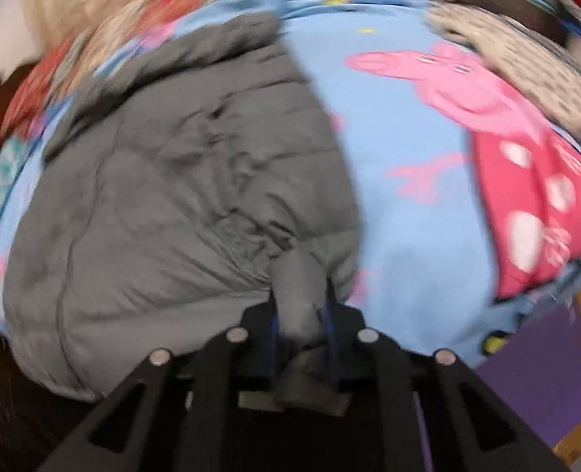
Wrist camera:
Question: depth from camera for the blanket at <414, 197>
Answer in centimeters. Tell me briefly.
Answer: I'd estimate 13.4 centimeters.

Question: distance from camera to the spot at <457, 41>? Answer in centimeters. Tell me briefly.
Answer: Maybe 24.0 centimeters.

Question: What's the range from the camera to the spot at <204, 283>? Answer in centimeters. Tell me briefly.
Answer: I'd say 13.2 centimeters.

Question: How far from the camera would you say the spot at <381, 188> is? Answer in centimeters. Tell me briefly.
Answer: Roughly 14.2 centimeters.

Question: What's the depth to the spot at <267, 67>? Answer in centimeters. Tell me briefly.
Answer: 21.3 centimeters.

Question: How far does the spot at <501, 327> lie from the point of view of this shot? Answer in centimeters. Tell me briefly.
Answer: It's about 10.9 centimeters away.

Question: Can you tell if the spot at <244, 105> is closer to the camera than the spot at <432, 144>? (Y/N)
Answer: N.

